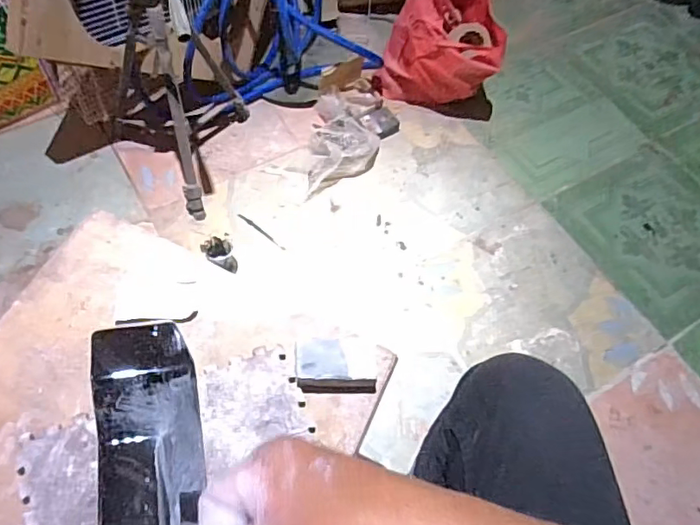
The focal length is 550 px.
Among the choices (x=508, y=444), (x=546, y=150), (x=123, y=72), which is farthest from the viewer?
(x=546, y=150)

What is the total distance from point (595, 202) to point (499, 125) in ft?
0.967

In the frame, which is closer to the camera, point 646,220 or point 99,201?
point 99,201

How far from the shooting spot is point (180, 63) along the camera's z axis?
3.664 feet

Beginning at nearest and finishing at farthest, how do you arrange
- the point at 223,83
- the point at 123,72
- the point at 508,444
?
1. the point at 508,444
2. the point at 123,72
3. the point at 223,83

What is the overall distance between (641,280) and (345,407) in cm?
88.7

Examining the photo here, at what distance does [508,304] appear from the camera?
1.182m

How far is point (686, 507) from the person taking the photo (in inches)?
39.67

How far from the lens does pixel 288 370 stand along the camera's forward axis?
628 millimetres

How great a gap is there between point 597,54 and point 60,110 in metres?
1.400

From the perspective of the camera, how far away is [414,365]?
3.574 feet

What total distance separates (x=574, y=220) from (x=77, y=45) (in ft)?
3.604

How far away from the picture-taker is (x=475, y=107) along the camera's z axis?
4.662 feet

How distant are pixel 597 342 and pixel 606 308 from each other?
0.084 meters

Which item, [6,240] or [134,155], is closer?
[6,240]

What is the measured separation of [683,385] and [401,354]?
541 millimetres

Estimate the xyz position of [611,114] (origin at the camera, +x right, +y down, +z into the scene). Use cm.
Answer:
(64.9, -37.2, 144.4)

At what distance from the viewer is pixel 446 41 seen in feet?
4.025

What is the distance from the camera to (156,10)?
911 millimetres

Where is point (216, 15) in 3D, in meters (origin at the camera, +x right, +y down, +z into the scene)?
(-0.295, -0.543, 1.181)

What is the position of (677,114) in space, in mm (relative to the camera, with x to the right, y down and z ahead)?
(821, -376, 1473)

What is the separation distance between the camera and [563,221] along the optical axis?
1291 millimetres

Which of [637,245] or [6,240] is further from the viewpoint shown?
[637,245]
